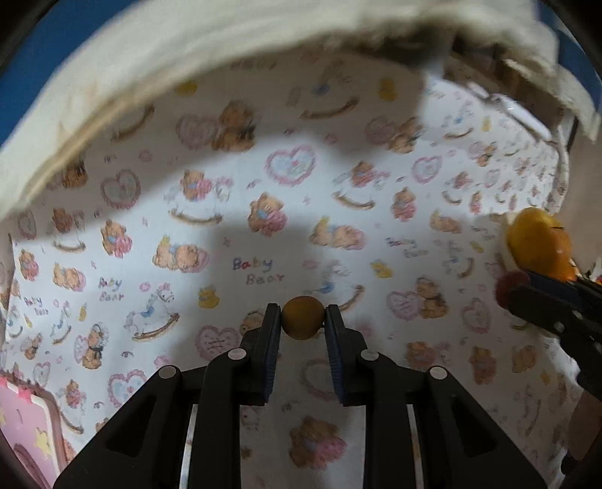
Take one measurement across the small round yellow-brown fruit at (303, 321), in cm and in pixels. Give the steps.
True span ≈ 2.4 cm
Edges: (303, 295), (303, 340)
Span in pixels = 340 - 295 = 45 px
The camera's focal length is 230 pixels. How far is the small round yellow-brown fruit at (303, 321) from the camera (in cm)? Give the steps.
Distance = focal length × true span / span in pixels = 230 × 2.4 / 45 = 12.3 cm
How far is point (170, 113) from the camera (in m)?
0.11
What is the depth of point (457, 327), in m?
0.14
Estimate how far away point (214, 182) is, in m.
0.15
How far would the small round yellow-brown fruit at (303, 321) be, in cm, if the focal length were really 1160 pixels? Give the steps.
Distance = focal length × true span / span in pixels = 1160 × 2.4 / 45 = 61.9 cm
